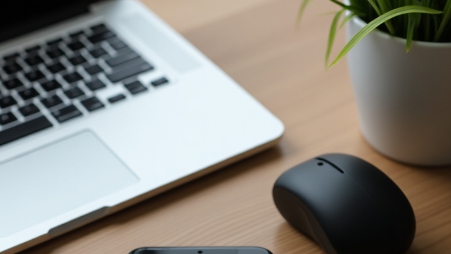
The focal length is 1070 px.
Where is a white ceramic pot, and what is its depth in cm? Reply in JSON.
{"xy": [432, 92], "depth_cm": 60.2}
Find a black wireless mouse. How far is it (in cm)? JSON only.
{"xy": [348, 209], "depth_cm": 57.5}
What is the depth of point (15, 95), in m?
0.70
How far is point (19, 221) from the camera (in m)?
0.62
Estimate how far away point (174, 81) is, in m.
0.71
